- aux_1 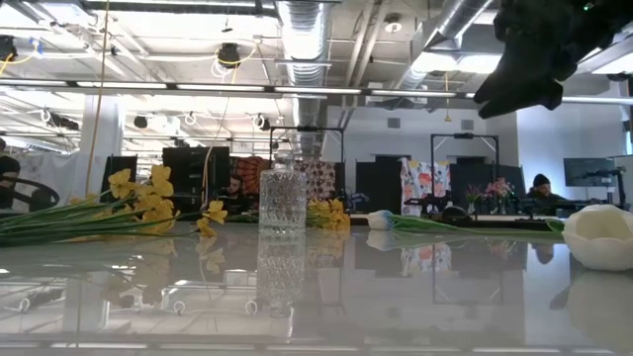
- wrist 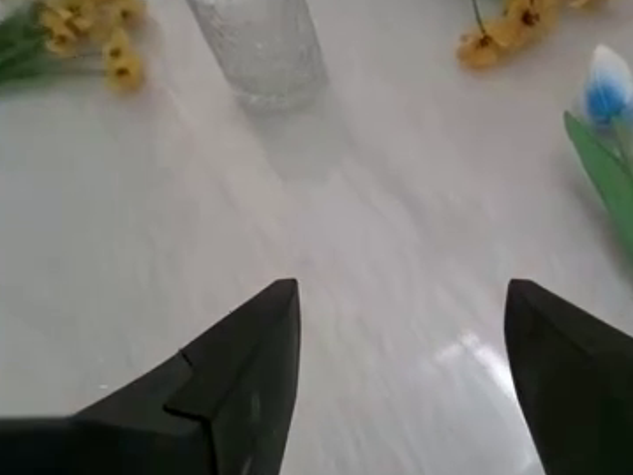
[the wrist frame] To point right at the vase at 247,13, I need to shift 6.6 cm to the left and 4.7 cm up.
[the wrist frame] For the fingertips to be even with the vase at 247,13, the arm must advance 22.9 cm.
